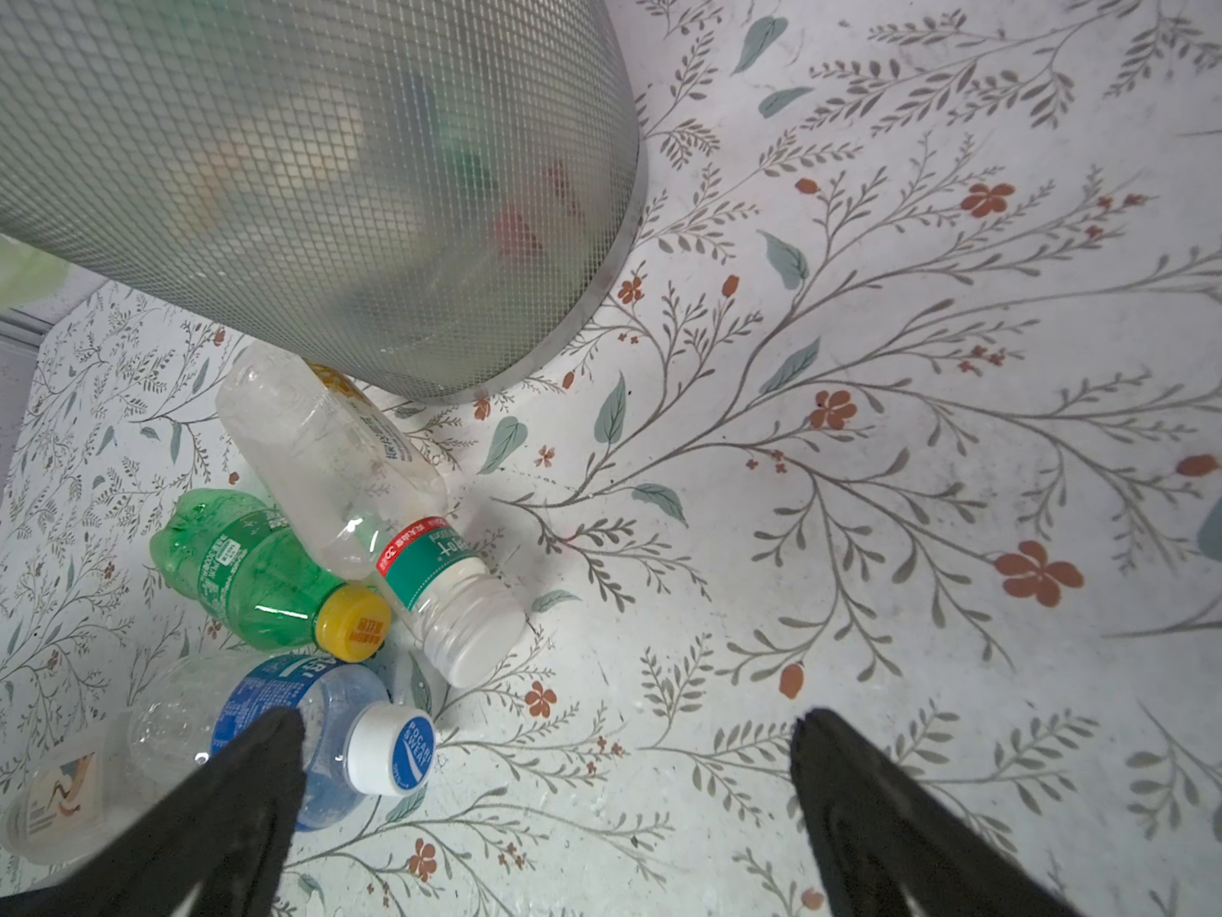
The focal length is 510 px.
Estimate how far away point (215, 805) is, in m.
0.070
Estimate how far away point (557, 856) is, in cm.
20.4
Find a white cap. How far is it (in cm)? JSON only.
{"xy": [392, 740], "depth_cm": 20.3}
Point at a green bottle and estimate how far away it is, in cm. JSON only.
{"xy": [229, 555], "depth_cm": 25.4}
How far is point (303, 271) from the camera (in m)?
0.181
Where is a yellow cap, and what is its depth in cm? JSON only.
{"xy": [351, 628], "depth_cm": 23.2}
